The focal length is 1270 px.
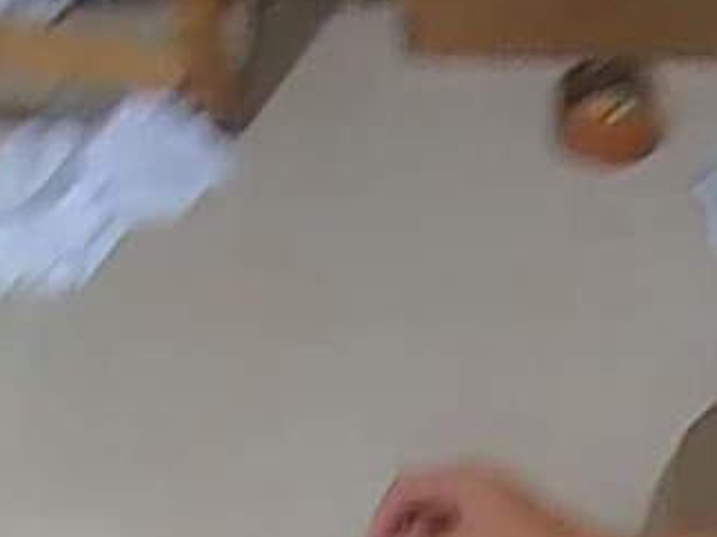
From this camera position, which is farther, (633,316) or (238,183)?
(633,316)

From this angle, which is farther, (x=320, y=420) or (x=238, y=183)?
(x=320, y=420)

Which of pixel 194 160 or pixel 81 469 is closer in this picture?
pixel 194 160

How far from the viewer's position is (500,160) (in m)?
1.010

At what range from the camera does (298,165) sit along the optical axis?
1.005 meters

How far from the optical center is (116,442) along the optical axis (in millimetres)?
1141

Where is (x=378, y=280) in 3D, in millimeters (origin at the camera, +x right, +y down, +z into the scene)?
(17, 11, 1069)

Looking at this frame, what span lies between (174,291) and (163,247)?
5.1cm

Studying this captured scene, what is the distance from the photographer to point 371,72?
3.383ft

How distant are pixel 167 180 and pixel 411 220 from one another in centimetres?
20.1

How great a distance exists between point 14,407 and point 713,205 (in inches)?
24.60

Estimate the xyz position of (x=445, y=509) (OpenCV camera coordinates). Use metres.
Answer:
(0.046, 0.128, 0.665)

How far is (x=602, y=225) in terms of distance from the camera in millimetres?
1026

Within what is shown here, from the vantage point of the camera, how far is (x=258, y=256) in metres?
1.030

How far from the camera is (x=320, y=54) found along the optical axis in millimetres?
1026

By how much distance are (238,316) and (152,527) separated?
0.804 ft

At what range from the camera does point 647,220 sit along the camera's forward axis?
1.040 meters

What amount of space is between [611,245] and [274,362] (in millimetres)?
307

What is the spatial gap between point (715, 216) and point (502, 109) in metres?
0.201

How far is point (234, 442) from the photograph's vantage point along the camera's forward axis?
1.157m

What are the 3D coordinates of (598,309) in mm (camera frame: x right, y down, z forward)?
(208, 36, 1101)
